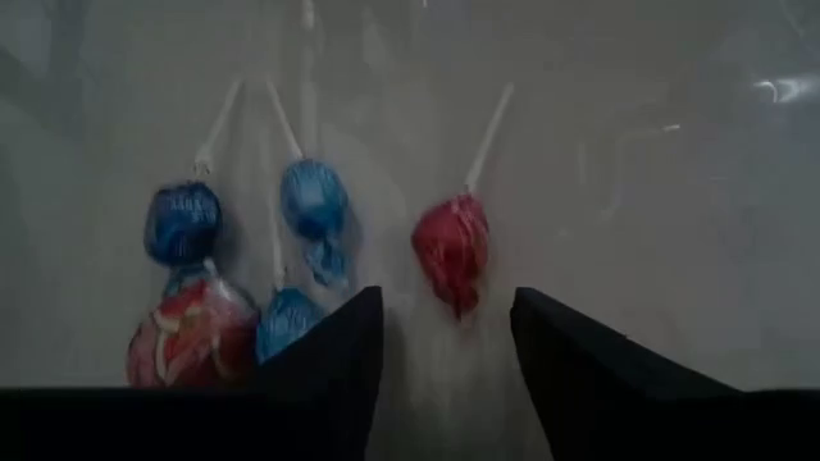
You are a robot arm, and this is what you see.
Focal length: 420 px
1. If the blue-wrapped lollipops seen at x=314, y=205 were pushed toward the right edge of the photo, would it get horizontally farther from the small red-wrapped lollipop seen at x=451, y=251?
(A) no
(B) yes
A
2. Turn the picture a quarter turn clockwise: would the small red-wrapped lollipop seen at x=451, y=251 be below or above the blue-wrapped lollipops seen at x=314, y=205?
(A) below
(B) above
A
